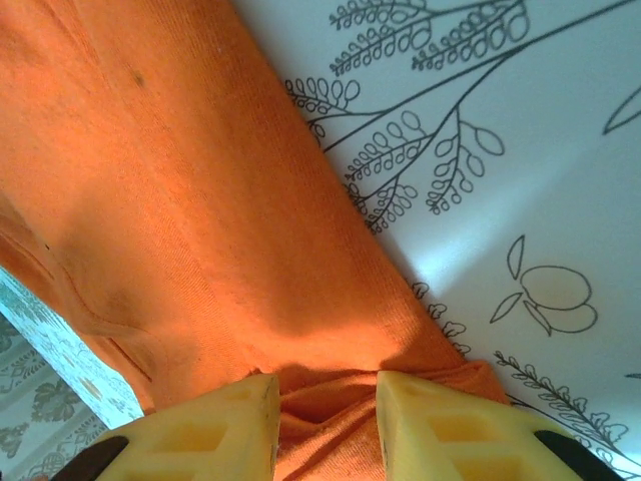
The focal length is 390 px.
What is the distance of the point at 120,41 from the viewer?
7.1 cm

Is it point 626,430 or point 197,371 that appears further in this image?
point 197,371

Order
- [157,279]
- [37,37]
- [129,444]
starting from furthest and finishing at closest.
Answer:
1. [157,279]
2. [37,37]
3. [129,444]

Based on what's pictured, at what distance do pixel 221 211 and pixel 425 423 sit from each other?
0.057 m

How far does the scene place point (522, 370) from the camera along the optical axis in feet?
0.239

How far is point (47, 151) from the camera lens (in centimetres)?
11.4

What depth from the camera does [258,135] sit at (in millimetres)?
70

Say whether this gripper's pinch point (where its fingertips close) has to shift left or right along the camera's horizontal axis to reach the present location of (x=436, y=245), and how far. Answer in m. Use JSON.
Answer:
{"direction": "right", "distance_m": 0.019}

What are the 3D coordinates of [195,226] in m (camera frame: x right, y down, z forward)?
(-0.030, -0.003, 0.092)

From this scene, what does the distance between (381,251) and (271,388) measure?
0.037m

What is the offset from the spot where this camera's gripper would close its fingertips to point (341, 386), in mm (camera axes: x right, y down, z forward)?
(3, 0, 1)

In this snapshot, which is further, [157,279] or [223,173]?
[157,279]

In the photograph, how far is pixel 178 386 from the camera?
153 mm

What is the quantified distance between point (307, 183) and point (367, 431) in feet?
0.201

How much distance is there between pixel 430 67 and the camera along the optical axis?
0.173ft

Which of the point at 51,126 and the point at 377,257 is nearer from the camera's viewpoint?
the point at 377,257

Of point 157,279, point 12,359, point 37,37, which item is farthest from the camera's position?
point 12,359

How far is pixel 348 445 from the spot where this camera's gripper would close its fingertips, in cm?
1.6

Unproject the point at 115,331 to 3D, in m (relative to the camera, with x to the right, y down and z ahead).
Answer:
(-0.085, 0.037, 0.160)

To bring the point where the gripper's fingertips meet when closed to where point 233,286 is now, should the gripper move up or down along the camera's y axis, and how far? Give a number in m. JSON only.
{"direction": "up", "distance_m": 0.024}

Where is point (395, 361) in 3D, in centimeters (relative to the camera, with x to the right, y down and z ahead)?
(1.5, 2.6, 8.3)

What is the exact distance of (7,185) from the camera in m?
0.137

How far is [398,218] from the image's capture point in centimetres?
7.0

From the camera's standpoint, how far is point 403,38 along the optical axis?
0.173 feet

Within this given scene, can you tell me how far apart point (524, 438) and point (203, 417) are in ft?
0.178

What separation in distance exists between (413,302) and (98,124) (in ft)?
0.280
